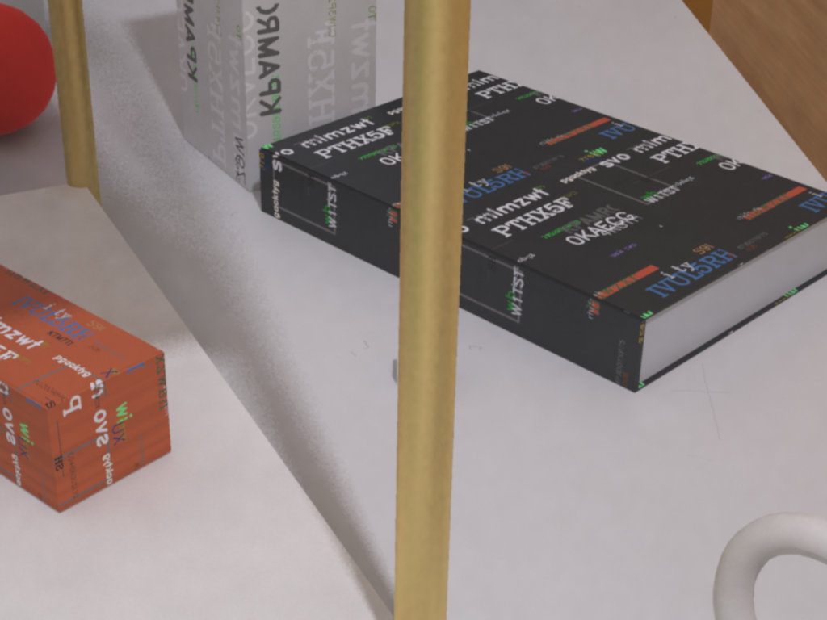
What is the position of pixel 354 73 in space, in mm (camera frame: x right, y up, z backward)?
(-27, 107, -670)

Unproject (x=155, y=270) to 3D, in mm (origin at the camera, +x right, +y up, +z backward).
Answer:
(-105, 16, -601)

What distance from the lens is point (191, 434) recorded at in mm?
473

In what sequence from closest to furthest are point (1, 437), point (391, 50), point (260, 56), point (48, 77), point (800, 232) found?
point (1, 437)
point (800, 232)
point (260, 56)
point (48, 77)
point (391, 50)

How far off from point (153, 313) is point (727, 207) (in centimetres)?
23.1

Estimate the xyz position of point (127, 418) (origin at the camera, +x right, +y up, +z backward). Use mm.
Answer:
(-86, -33, -444)

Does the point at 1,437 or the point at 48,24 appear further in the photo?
the point at 48,24

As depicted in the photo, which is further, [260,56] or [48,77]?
[48,77]

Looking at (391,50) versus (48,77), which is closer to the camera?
(48,77)

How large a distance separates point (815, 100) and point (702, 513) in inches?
22.40

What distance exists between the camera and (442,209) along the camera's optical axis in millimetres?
317

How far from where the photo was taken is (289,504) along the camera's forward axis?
0.443 metres

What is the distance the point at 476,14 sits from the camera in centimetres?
89.6

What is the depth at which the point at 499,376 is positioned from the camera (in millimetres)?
535

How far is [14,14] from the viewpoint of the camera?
2.288ft

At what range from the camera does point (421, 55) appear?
30.1 centimetres

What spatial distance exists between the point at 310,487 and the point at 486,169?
19.7cm

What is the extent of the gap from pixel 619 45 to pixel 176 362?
430 millimetres

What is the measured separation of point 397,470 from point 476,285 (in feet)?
0.715

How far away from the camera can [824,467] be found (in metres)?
0.490

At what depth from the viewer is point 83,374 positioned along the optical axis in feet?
1.419

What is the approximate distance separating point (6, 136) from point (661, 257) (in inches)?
13.43

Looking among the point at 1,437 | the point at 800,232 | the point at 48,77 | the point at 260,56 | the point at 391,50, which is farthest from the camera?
the point at 391,50
